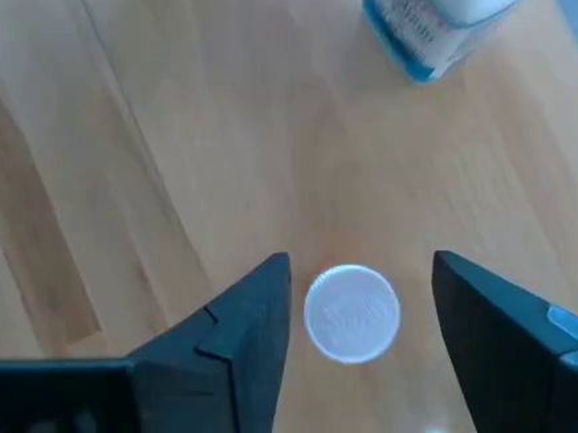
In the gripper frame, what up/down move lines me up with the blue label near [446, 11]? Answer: Up: 2.5 inches.
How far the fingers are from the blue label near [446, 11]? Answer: 3.4 inches.
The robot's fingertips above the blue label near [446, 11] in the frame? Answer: No.
